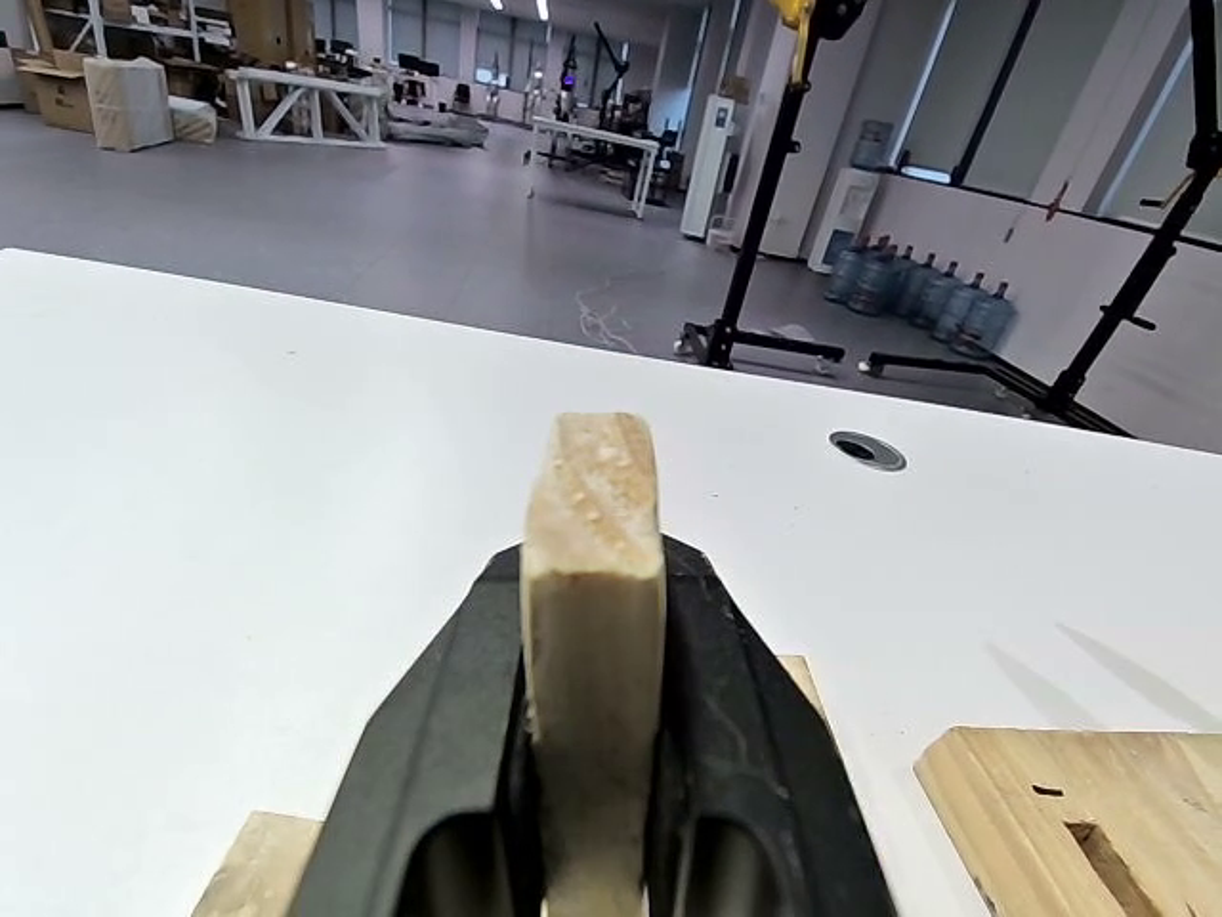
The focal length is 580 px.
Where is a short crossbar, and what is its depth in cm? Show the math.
Location: (594, 556)
Opposite edges: (524, 664), (663, 664)
Size in pixels = 663 - 524 = 139 px
True size ≈ 1.4 cm
Distance from the camera = focal length * true size / size in pixels = 580 * 1.4 / 139 = 5.8 cm
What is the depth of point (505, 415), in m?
0.385
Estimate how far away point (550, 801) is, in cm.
6.4
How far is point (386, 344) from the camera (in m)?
0.445
